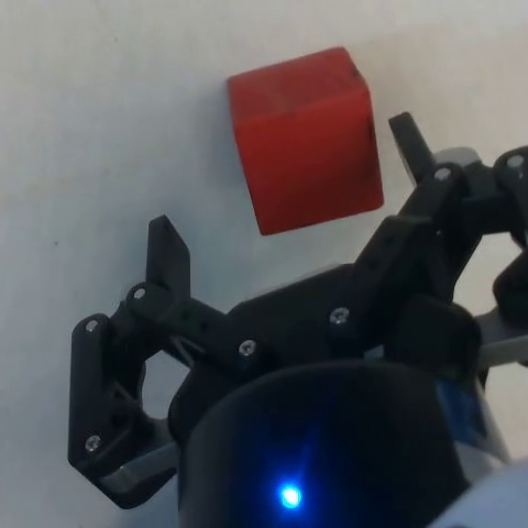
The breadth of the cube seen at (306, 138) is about 4.8 cm.
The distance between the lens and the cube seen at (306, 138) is 23.9 cm.
